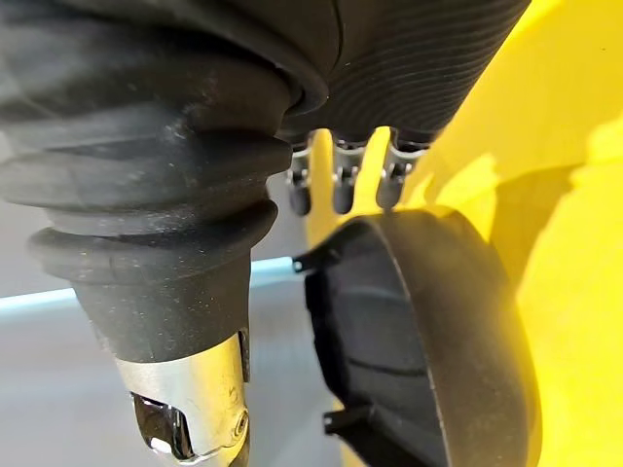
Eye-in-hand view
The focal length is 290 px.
Operator: How far apart are point (x=409, y=160) and point (x=268, y=139) in real space, point to point? I need it in meters.
Robot: 0.088
Operator: depth of point (x=469, y=293)
I need it in meters.
Robot: 0.149
Operator: Find how much deeper point (x=524, y=40) is than point (x=268, y=139) in this image. I need it in meters.
Robot: 0.084
Operator: Point (x=471, y=431) to point (x=231, y=155), how far? I need it in meters.
Robot: 0.144
Operator: Find the depth of point (x=409, y=160). I need it in meters.
Robot: 0.128
